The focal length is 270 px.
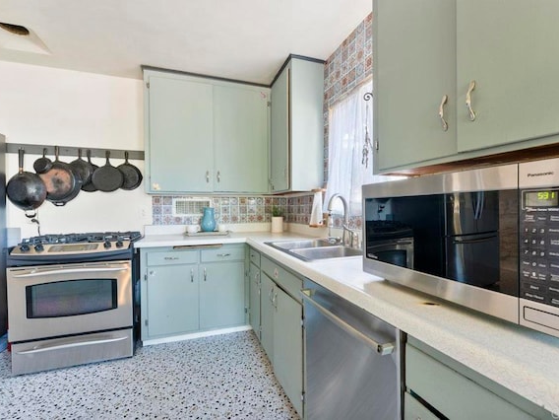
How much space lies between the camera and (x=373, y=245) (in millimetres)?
984

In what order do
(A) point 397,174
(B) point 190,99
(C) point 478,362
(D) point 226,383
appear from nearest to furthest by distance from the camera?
1. (C) point 478,362
2. (A) point 397,174
3. (D) point 226,383
4. (B) point 190,99

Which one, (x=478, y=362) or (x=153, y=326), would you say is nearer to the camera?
(x=478, y=362)

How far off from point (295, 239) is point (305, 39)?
1.56 m

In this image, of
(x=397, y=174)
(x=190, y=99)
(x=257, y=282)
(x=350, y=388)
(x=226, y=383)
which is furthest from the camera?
(x=190, y=99)

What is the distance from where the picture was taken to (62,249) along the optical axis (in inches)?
80.1

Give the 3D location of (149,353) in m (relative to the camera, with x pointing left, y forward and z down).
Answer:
(1.05, 2.19, 1.16)

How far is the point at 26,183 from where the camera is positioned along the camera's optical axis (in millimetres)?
2403

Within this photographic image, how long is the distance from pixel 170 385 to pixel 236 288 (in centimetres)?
87

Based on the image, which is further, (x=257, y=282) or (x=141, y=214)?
(x=141, y=214)

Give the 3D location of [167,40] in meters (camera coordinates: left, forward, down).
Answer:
(0.85, 2.07, -1.29)

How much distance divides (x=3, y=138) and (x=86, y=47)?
1.12 meters

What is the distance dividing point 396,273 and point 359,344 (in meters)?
0.28

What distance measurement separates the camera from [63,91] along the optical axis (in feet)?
8.45

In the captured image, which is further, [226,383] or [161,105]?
[161,105]

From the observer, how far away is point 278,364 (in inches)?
67.1

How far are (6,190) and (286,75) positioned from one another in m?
2.68

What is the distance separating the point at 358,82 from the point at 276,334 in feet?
5.91

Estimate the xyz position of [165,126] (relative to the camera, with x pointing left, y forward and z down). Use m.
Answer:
(1.05, 2.51, -0.77)

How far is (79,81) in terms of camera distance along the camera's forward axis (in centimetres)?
261

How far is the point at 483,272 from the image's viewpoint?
617mm

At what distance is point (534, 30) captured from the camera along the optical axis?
0.61m

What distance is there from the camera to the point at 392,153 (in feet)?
3.65
